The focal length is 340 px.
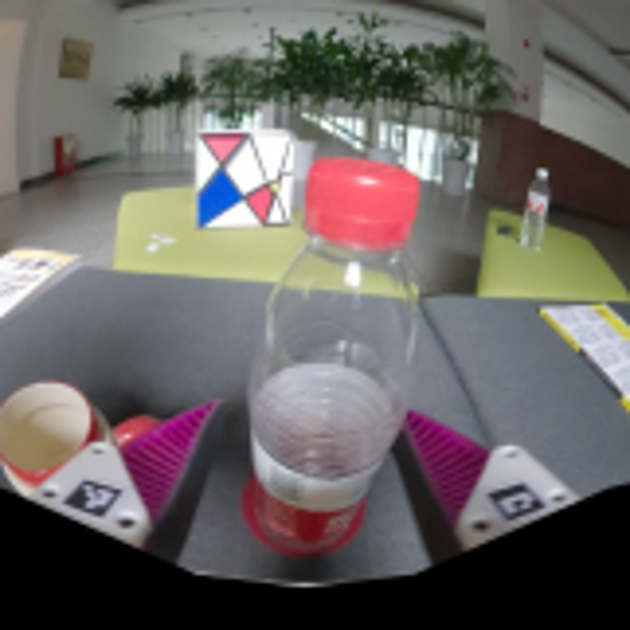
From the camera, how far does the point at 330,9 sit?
425.6cm

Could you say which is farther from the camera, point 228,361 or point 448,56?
point 448,56

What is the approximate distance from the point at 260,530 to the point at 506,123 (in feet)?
14.87

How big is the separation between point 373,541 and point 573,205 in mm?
5519

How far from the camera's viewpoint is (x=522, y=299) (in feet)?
1.81

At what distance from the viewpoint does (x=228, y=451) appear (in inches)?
10.35

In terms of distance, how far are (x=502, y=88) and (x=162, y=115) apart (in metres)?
5.93

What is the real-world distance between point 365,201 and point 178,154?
633.0cm

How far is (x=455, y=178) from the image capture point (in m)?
3.51

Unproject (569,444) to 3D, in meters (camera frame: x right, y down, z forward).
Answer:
(0.270, 0.148, 0.265)

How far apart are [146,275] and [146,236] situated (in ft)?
0.62

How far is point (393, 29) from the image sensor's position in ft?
15.22

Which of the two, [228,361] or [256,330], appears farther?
[256,330]

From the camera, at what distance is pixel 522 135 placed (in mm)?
3268

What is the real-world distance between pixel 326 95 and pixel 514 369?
129.91 inches

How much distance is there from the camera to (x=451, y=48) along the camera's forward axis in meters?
2.64

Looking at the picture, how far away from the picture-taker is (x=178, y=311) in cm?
43.6

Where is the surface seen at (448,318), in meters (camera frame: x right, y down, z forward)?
(0.196, 0.009, 0.481)

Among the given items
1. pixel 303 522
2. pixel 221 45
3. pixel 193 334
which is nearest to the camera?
pixel 303 522

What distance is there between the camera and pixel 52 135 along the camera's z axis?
10.756ft

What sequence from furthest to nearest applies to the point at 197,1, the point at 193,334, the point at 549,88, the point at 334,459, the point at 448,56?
the point at 549,88, the point at 197,1, the point at 448,56, the point at 193,334, the point at 334,459

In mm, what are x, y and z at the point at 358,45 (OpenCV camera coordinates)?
(501, -2905, 2845)

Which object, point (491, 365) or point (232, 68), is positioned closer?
point (491, 365)
